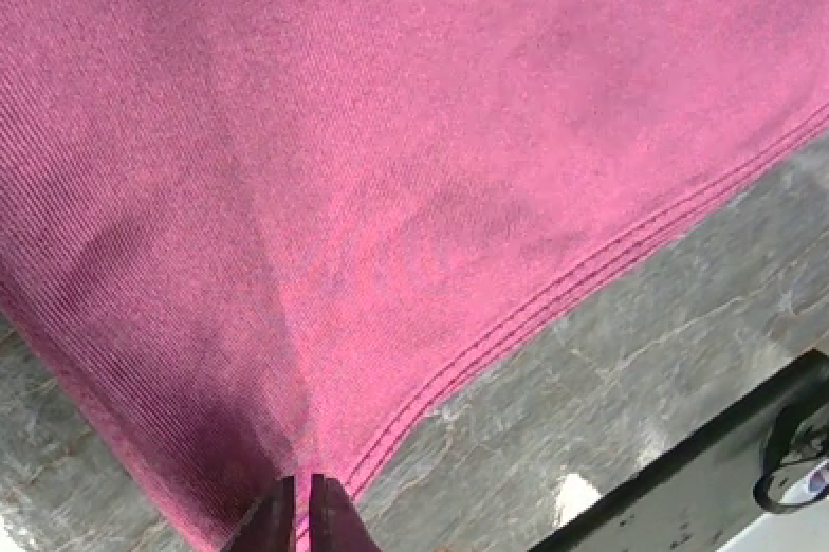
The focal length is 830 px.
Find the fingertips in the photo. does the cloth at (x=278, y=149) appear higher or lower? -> higher
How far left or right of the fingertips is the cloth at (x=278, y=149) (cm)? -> left: 0.3
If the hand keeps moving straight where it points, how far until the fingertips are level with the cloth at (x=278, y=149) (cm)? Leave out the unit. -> 2.8
